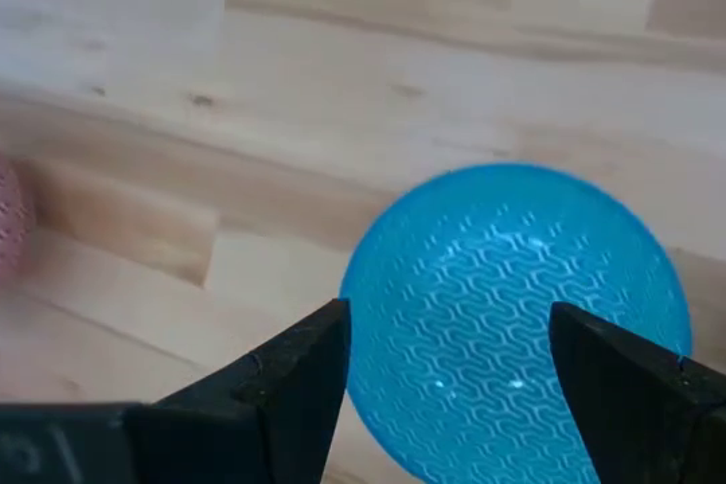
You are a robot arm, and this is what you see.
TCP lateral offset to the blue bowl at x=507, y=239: right by 2.2cm
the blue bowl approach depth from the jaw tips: 4.0cm
